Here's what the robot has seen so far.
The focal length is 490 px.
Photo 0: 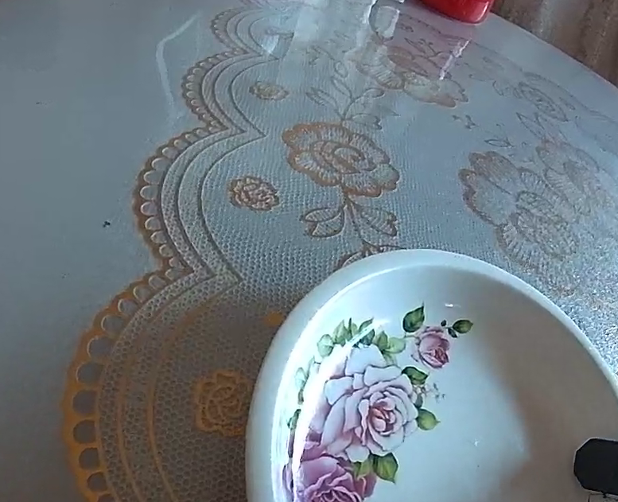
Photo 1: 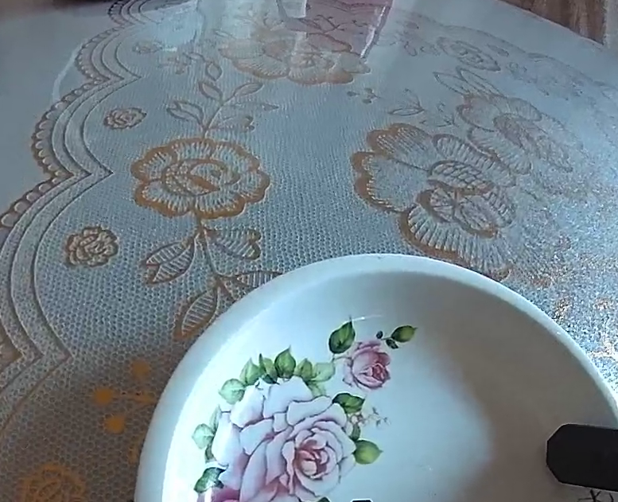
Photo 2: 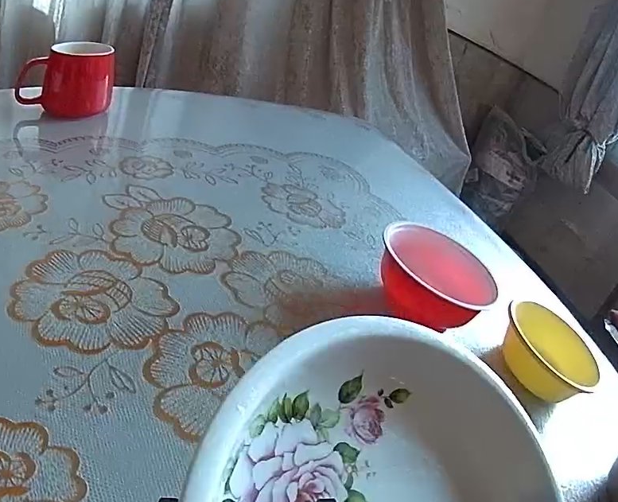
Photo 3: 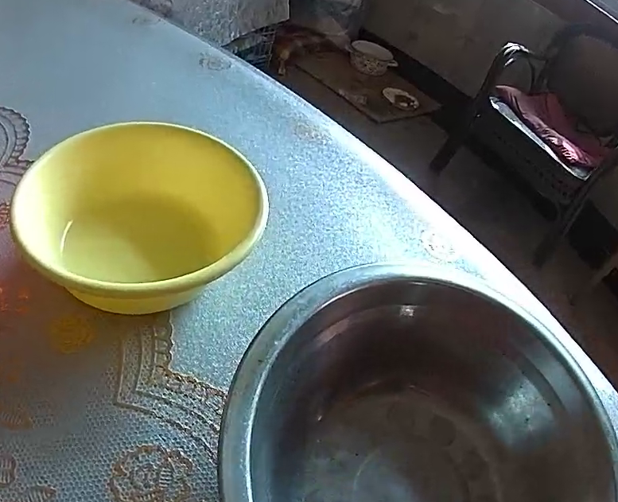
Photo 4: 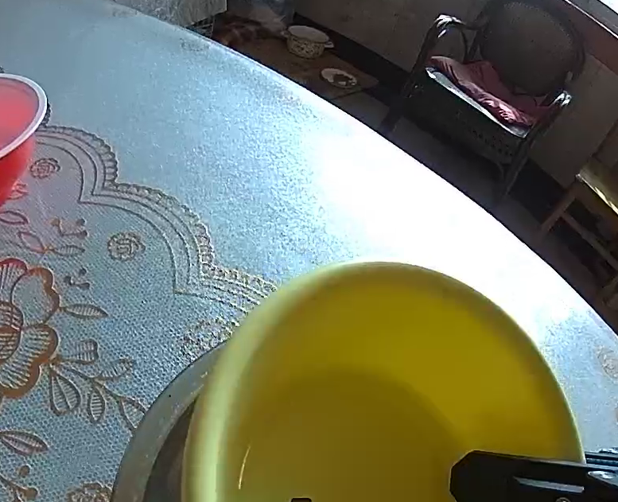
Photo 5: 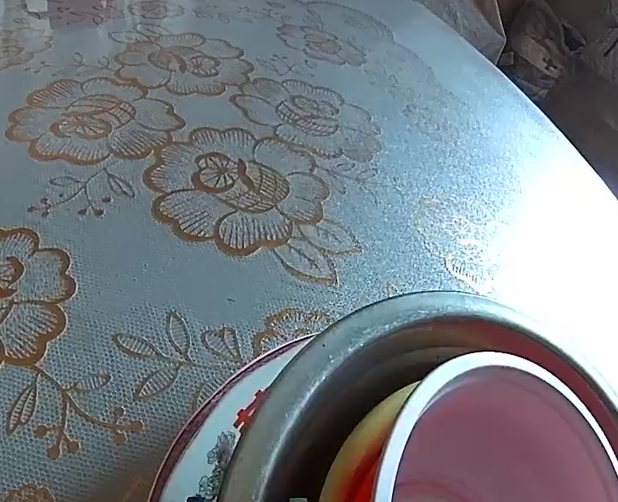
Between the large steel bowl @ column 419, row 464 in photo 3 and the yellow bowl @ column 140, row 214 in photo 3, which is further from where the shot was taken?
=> the yellow bowl
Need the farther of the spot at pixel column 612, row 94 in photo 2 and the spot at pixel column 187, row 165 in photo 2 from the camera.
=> the spot at pixel column 612, row 94 in photo 2
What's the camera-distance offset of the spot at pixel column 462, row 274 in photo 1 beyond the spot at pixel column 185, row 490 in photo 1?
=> ~5.0 cm
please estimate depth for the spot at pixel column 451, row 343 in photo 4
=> ~14.2 cm
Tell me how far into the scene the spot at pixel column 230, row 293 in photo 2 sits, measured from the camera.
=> ~35.5 cm
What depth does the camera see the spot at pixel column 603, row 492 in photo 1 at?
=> ~12.0 cm
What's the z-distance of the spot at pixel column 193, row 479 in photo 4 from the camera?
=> ~8.0 cm
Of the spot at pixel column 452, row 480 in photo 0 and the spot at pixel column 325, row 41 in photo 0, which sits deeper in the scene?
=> the spot at pixel column 325, row 41 in photo 0
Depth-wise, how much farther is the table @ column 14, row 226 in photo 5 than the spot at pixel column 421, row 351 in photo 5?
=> ~7.7 cm
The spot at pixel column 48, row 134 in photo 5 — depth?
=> ~27.1 cm
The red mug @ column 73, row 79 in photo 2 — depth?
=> ~50.8 cm
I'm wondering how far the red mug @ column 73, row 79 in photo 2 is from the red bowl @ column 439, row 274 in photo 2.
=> ~45.5 cm
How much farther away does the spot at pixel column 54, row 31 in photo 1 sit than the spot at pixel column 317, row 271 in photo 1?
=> ~15.8 cm
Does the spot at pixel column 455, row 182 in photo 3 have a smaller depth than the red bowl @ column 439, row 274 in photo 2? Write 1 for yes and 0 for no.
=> 0
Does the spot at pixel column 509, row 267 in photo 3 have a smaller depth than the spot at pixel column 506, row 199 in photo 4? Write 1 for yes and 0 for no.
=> 1
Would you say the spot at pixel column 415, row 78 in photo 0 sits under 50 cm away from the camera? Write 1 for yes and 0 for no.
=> 1
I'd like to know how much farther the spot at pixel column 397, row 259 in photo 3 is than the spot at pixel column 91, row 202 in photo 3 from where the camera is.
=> ~4.8 cm
